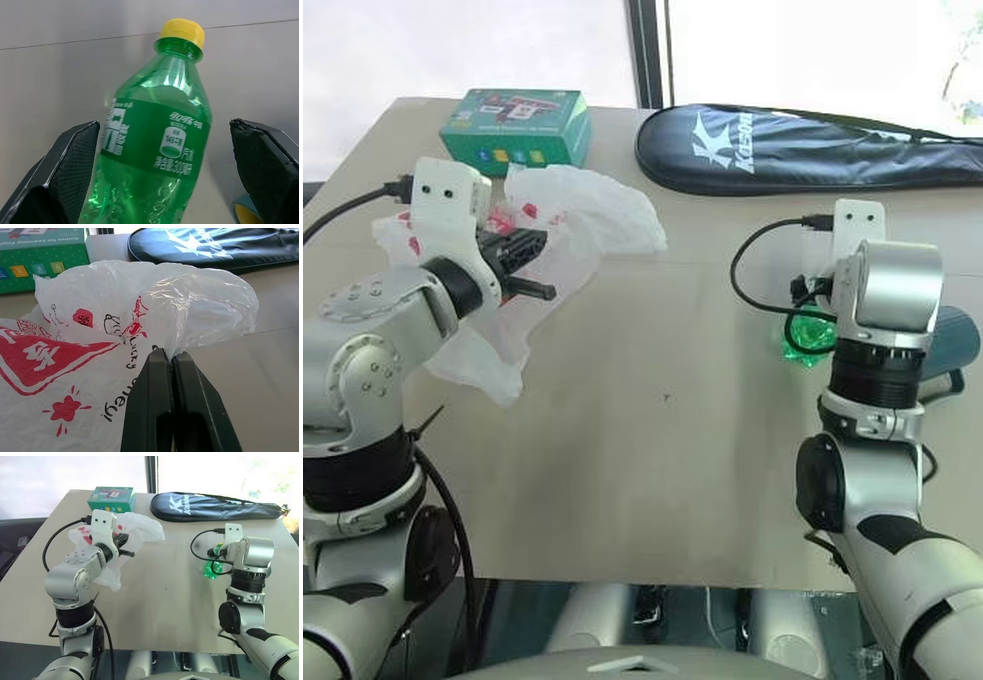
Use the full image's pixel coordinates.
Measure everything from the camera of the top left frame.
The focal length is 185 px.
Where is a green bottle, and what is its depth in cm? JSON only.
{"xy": [154, 144], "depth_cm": 8.7}
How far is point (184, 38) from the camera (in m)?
0.10
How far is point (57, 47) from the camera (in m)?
0.15
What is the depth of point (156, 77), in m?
0.09
